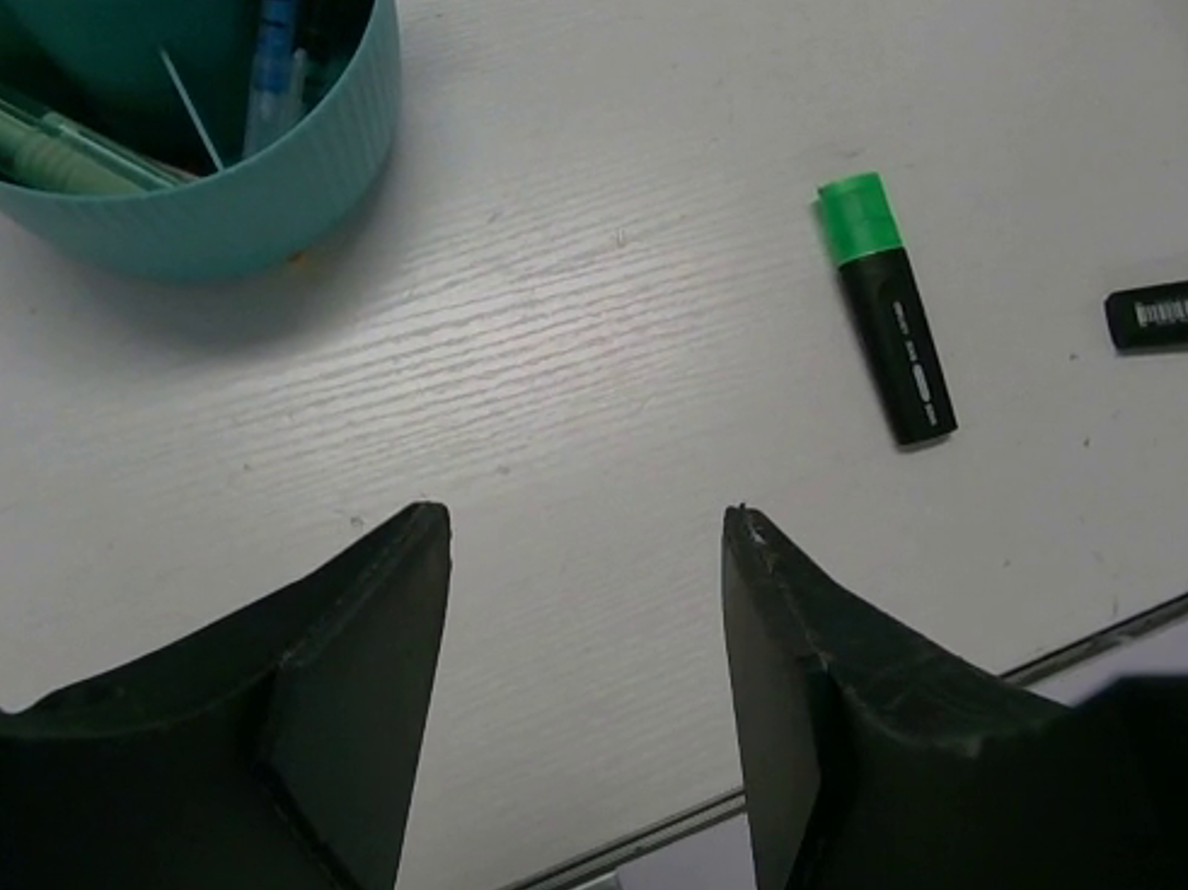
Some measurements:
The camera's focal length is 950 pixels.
Please work out how wide the green-black highlighter at (857,216) is.

2.6 centimetres

What's the as-the-crow-flies distance from the green-black highlighter at (857,216) to the round teal organiser at (146,56)?

24.5 centimetres

Depth-wise, which is further back, the green-black highlighter at (857,216) or the round teal organiser at (146,56)?

the green-black highlighter

I'd like the real length of the green-black highlighter at (857,216), please.

10.5 centimetres

